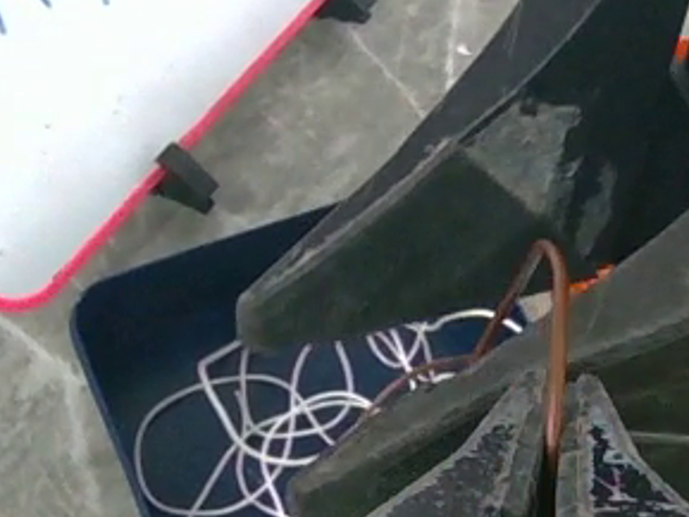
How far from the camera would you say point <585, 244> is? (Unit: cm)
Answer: About 19.9 centimetres.
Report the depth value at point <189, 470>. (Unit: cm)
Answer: The camera is 49.8 centimetres from point <189, 470>.
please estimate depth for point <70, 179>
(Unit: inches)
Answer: Somewhere near 20.5 inches.
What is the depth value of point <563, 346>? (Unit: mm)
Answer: 142 millimetres.
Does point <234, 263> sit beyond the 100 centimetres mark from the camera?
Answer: no
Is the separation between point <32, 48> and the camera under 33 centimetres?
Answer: no
